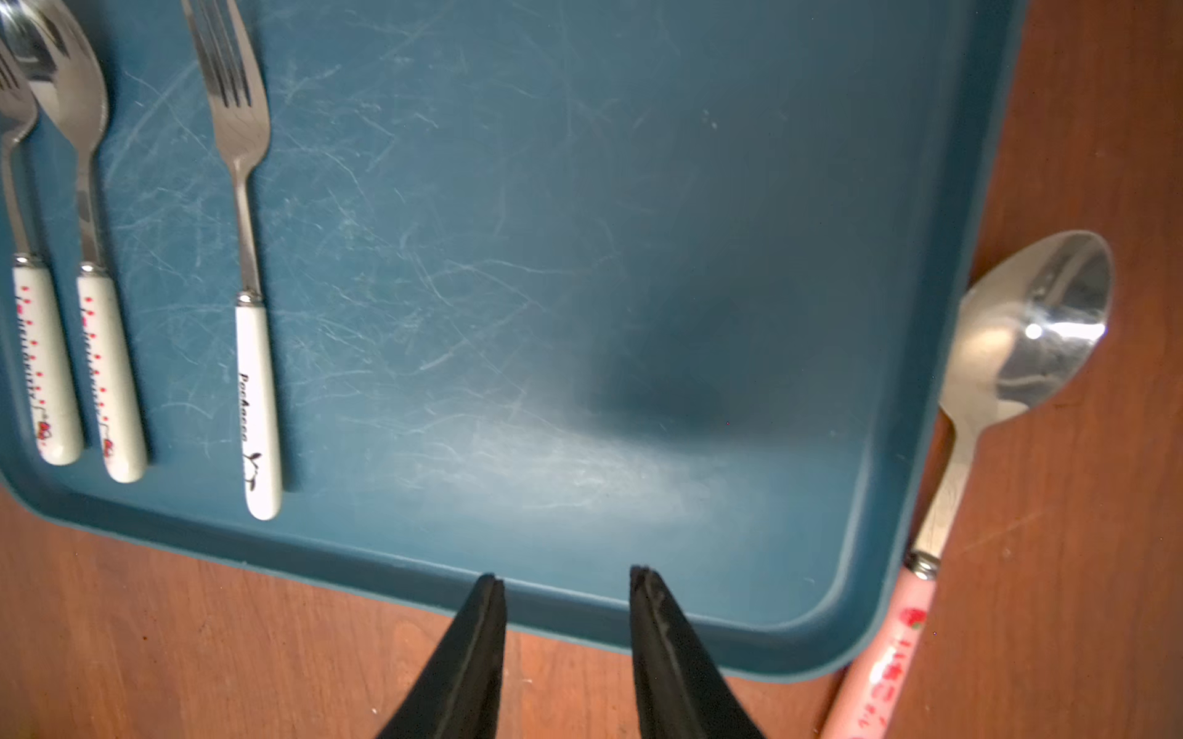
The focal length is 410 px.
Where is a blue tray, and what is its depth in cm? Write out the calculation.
Position in the image: (618, 226)
Endpoints: (101, 174), (943, 350)
Apparent span = sqrt((943 - 101)**2 + (350 - 174)**2) = 860 px
Actual span ~ 30.1 cm
Distance = focal length * actual span / apparent span = 410 * 30.1 / 860 = 14.3 cm
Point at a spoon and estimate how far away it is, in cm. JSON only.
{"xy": [1032, 314], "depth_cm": 10.8}
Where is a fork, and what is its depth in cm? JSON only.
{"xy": [228, 63], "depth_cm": 14.5}
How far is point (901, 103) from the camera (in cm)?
11.6
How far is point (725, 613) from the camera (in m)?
0.149
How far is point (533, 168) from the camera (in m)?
0.136
